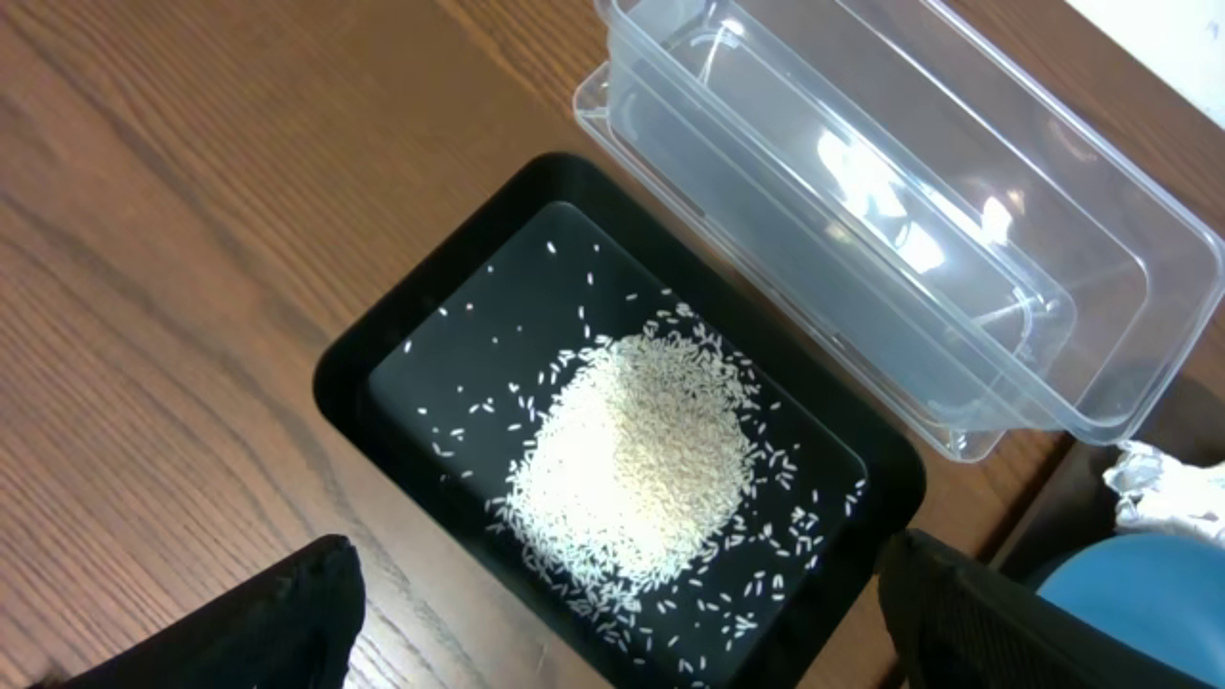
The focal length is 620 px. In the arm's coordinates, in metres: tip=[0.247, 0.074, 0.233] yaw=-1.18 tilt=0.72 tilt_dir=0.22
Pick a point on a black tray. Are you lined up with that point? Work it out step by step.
Black tray: pixel (379, 383)
Spot straight below the gripper: (547, 521)
Offset right in the picture ≈ -0.092 m
Offset up in the picture ≈ 0.070 m
Picture right, in the arm's axes = (cos(yaw), sin(yaw)) = (cos(-1.18), sin(-1.18)) = (0.381, -0.925)
Picture up, in the arm's axes = (-sin(yaw), cos(yaw)) = (0.925, 0.381)
Move = offset right × picture right + offset up × picture up = -0.092 × (0.381, -0.925) + 0.070 × (0.925, 0.381) = (0.030, 0.112) m
Goal = tip + move = (0.247, 0.074) + (0.030, 0.112) = (0.277, 0.186) m
Length of the move = √(0.030² + 0.112²) = 0.116 m
Lined up (within 0.02 m)? 0.116 ≥ 0.02, so no
